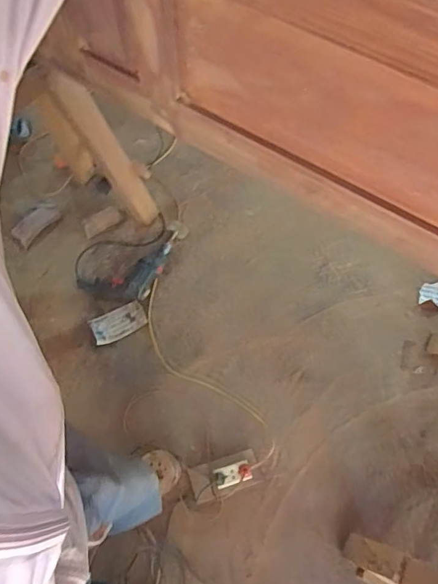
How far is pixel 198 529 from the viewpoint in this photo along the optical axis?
4.349 ft

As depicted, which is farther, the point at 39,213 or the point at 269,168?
the point at 39,213

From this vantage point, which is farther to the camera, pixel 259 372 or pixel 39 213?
pixel 39 213

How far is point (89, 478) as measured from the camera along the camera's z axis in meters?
0.604

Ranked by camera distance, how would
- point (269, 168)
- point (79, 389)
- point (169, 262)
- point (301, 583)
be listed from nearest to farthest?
1. point (269, 168)
2. point (301, 583)
3. point (79, 389)
4. point (169, 262)

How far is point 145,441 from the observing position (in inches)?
55.69

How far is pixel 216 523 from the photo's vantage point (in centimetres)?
132.9

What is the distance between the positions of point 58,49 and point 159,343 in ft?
3.026

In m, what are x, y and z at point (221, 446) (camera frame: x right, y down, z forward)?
(0.005, 0.465, 1.407)

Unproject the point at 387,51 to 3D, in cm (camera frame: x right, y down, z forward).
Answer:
(20.8, -29.9, 56.4)

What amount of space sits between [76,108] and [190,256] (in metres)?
0.678

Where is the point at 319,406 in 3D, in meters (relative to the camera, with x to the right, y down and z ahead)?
(0.313, 0.355, 1.457)

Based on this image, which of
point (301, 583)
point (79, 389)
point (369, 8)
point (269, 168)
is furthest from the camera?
point (79, 389)

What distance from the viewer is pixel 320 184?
83.5 cm

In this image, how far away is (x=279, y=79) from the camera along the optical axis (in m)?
0.697

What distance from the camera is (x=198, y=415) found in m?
1.454

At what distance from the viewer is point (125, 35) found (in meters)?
0.825

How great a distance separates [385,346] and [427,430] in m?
0.274

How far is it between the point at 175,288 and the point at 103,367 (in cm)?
36.8

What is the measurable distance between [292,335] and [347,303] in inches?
8.51

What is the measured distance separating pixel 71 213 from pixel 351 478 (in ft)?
4.315

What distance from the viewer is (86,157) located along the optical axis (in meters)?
1.842
